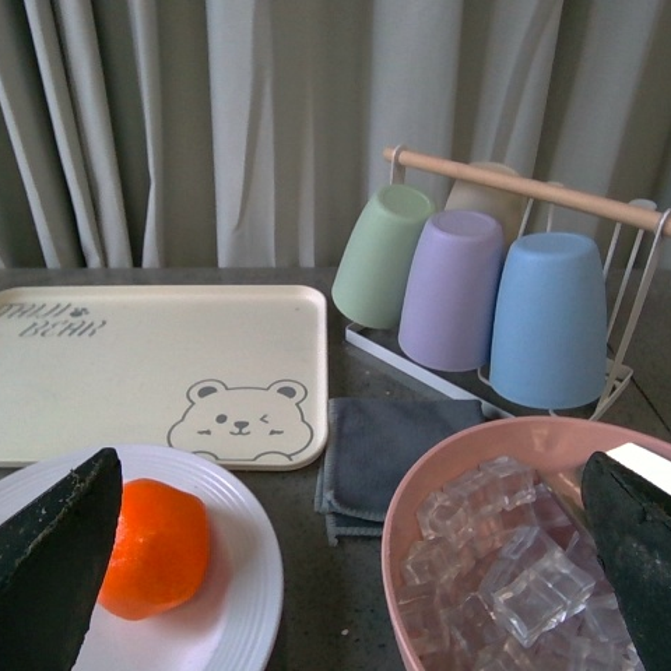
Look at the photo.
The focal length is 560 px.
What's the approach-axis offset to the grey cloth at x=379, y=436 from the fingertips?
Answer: The axial distance from the jaws to the grey cloth at x=379, y=436 is 10.1 inches.
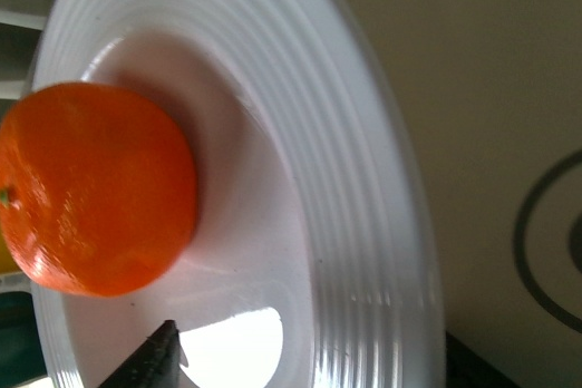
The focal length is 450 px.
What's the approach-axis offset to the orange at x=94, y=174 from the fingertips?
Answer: The axial distance from the jaws to the orange at x=94, y=174 is 1.6 inches.
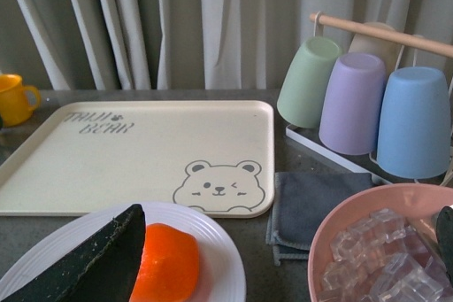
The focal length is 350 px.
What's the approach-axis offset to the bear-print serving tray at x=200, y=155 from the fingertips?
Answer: The axial distance from the jaws to the bear-print serving tray at x=200, y=155 is 14.0 inches.
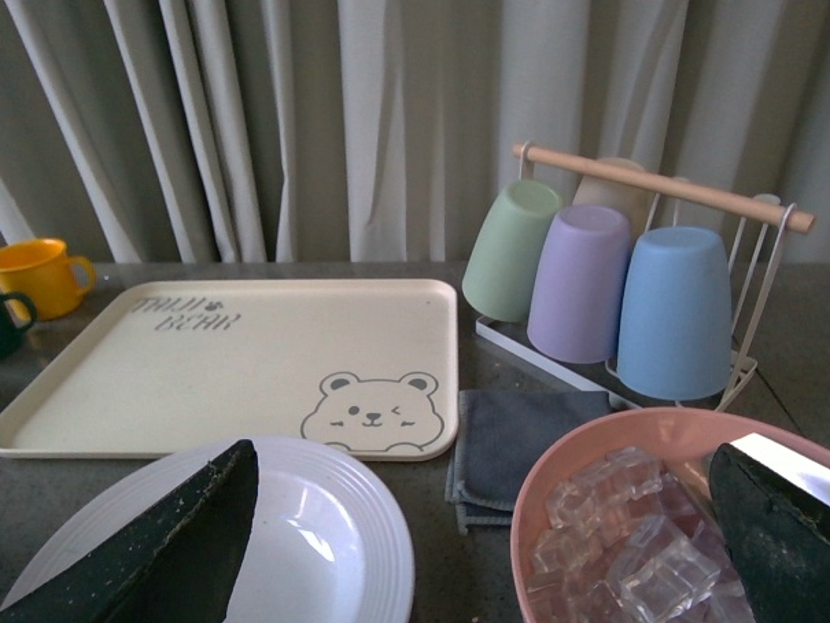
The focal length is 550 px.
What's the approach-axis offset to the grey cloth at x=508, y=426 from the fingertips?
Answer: The axial distance from the jaws to the grey cloth at x=508, y=426 is 10.2 inches.
